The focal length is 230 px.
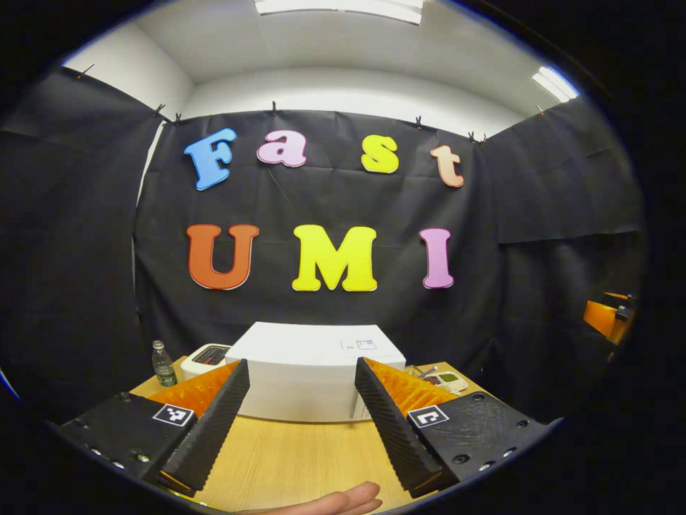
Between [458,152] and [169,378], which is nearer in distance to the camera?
[169,378]

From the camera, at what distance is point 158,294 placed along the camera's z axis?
677 mm

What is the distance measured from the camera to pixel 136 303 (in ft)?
2.036

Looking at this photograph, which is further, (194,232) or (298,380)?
(194,232)

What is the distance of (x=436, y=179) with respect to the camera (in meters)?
0.965

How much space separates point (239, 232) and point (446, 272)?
864 millimetres

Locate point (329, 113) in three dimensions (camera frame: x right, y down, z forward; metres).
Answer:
(-0.035, -0.789, 0.900)

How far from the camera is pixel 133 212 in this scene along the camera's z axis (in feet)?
1.996

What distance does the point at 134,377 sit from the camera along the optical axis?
1.696 feet

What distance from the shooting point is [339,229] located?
0.884 metres

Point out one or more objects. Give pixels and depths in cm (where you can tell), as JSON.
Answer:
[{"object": "white appliance", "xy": [206, 357], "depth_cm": 47.8}, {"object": "white microwave oven", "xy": [311, 379], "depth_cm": 40.7}, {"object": "wooden table", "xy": [290, 458]}, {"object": "small bottle", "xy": [163, 365], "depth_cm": 38.0}]

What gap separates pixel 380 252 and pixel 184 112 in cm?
129.2

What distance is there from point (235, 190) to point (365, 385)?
90.9cm

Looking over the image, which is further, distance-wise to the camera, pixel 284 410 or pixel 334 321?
pixel 334 321

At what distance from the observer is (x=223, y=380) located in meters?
0.102

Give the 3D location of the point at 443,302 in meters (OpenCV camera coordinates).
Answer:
(0.443, 0.218, 0.911)

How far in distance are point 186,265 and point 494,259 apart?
139.4 centimetres

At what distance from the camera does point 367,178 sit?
92.4 cm
